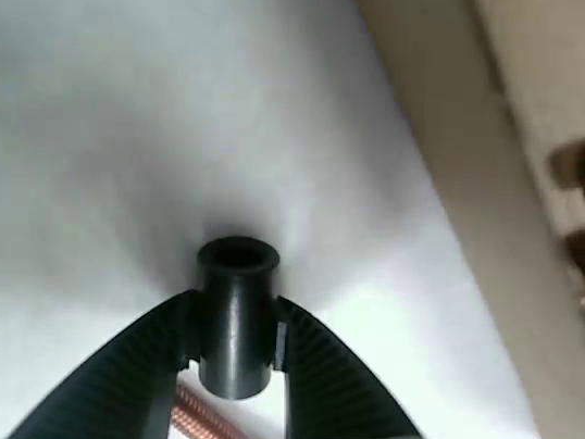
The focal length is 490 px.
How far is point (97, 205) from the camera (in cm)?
10.3
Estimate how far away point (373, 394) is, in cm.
9.0
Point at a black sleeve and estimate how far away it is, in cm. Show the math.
Pixel: (237, 296)
Edges: (238, 236), (238, 399)
Size in pixels = 399 − 236 = 163 px
Physical size ≈ 3.6 cm
Depth = focal length × physical size / size in pixels = 490 × 3.6 / 163 = 10.8 cm
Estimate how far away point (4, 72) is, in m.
0.091
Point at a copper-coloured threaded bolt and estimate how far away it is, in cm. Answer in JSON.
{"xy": [215, 436], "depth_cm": 12.1}
